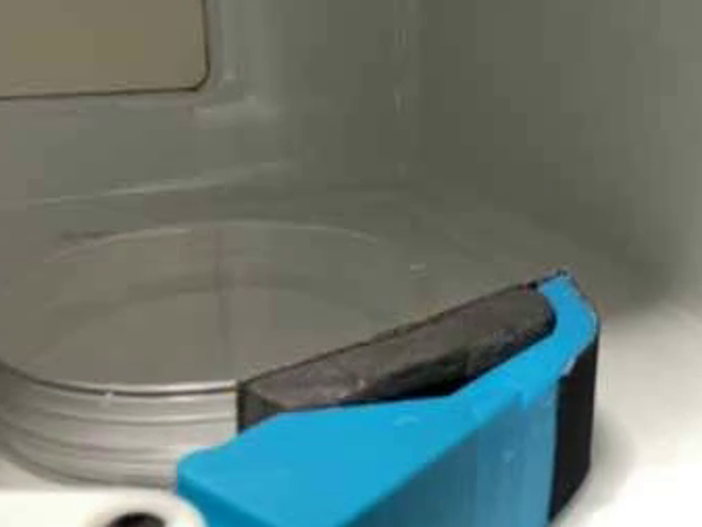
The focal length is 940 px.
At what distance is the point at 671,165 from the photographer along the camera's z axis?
9.85 inches

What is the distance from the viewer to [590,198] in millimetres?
291

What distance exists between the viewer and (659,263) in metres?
0.26

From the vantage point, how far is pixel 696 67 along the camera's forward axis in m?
0.23

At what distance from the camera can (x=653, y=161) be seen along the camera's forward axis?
0.847 feet
